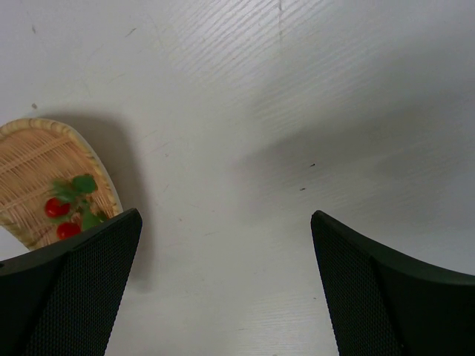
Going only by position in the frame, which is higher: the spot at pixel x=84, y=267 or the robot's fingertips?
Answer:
The robot's fingertips.
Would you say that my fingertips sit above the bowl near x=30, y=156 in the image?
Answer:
No.
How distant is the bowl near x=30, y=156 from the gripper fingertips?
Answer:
25.9 cm.
